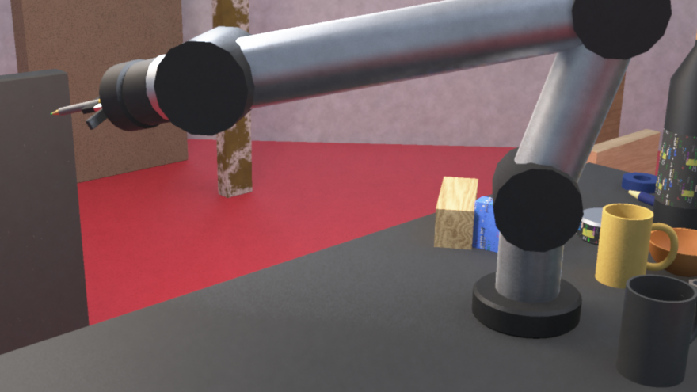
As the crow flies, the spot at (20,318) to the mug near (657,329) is 67 in.
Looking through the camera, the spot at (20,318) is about 86 in away.
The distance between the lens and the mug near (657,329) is 36 in.
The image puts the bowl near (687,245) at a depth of 50 in.
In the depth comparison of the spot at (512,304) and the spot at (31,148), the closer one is the spot at (512,304).
